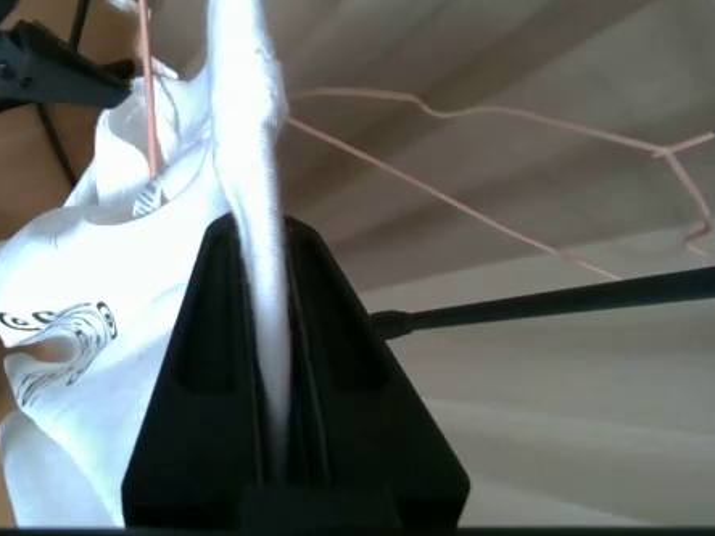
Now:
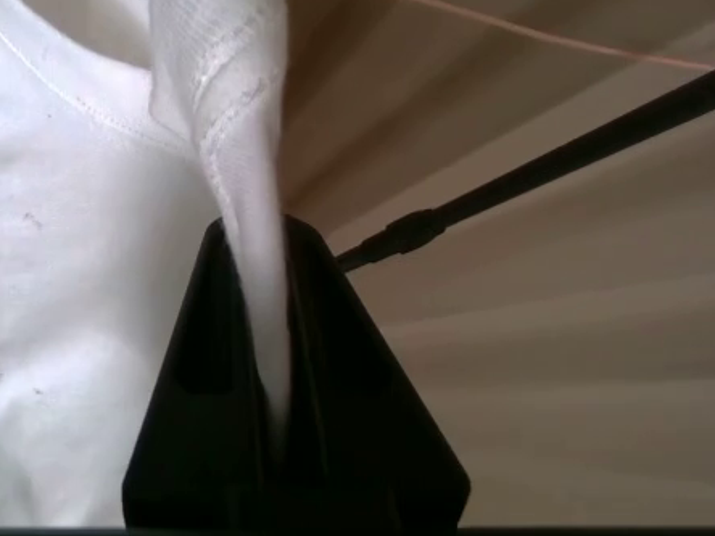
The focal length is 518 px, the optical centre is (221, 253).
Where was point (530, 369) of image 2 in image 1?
[482, 465]
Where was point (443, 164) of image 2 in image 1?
[448, 268]
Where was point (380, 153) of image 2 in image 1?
[399, 242]
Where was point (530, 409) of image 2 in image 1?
[475, 501]
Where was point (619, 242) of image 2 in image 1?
[571, 378]
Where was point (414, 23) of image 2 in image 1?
[447, 149]
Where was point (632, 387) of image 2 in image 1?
[560, 506]
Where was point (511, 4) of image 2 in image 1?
[523, 161]
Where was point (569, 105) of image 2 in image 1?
[554, 254]
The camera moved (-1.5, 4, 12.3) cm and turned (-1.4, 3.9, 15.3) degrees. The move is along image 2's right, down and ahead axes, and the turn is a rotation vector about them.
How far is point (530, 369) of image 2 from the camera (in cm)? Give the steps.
Same point in image 1: (482, 465)
Lens distortion: small
Corrected for the turn = (482, 465) rotated by (1.4, -3.9, -15.3) degrees = (480, 375)
Disparity in x = 480 - 530 = -50 px
Pixels from centre = 480 - 221 = 259 px
Depth = (focal length * move right - pixels from centre * move ahead) / disparity = (518 * (-1.5) - 259 * 12.3) / (-50) = (-777 - 3185.7) / (-50) = -3962.7 / (-50) = 79.3 cm
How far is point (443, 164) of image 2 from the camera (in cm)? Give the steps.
Same point in image 1: (448, 268)
Lens distortion: small
Corrected for the turn = (448, 268) rotated by (1.4, -3.9, -15.3) degrees = (402, 201)
Disparity in x = 402 - 443 = -41 px
Pixels from centre = 402 - 221 = 181 px
Depth = (focal length * move right - pixels from centre * move ahead) / disparity = (518 * (-1.5) - 181 * 12.3) / (-41) = (-777 - 2226.3) / (-41) = -3003.3 / (-41) = 73.3 cm
